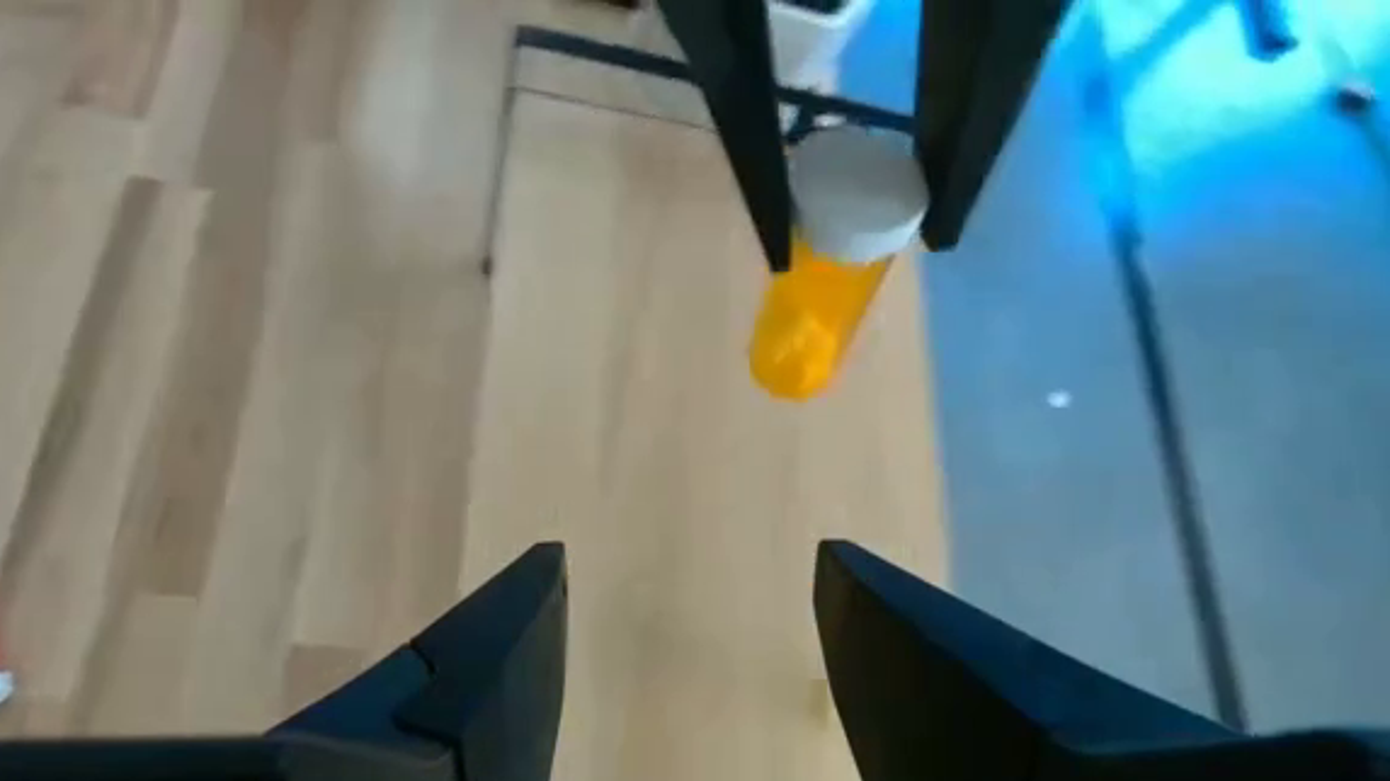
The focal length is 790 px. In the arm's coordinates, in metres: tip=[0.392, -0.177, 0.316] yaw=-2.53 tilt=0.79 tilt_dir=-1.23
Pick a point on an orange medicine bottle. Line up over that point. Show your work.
Orange medicine bottle: pixel (813, 321)
Spot straight below the gripper: (480, 712)
Gap right in the picture ~ 0.039 m
Gap up in the picture ~ 0.064 m
Picture right, in the arm's axes = (cos(yaw), sin(yaw)) = (cos(-2.53), sin(-2.53)) = (-0.819, -0.574)
Picture up, in the arm's axes = (-sin(yaw), cos(yaw)) = (0.574, -0.819)
Move = gap right * picture right + gap up * picture up = 0.039 * (-0.819, -0.574) + 0.064 * (0.574, -0.819) = (0.005, -0.075) m
Goal = tip + move = (0.392, -0.177) + (0.005, -0.075) = (0.397, -0.252) m
Distance to move = sqrt(0.005**2 + (-0.075)**2) = 0.075 m
Lined up to begin with (within 0.02 m)? 0.075 >= 0.02, so no
